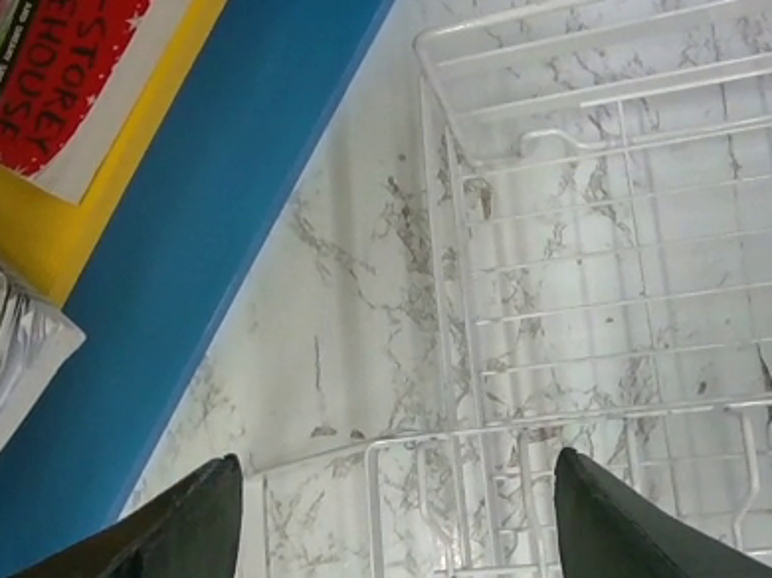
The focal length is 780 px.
To be level with the dish rack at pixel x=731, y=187, the gripper must still advance 26.2 cm.
To line up with the dish rack, the gripper must shift right.
